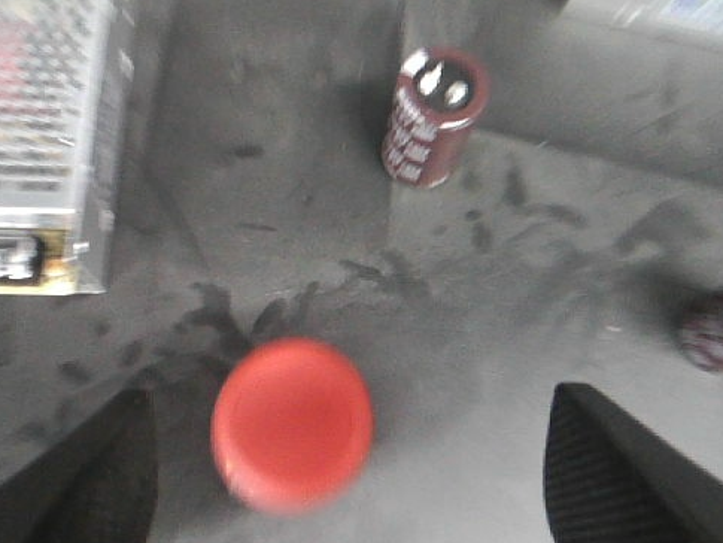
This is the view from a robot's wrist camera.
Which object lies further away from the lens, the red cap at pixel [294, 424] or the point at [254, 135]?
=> The point at [254, 135].
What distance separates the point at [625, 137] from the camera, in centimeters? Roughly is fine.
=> 29 cm.
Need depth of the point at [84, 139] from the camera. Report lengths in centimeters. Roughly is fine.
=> 24 cm.
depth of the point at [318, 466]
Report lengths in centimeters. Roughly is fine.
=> 18 cm.
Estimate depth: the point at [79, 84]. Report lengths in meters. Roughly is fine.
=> 0.24 m.
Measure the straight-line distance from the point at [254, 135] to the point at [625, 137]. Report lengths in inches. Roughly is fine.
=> 6 in.
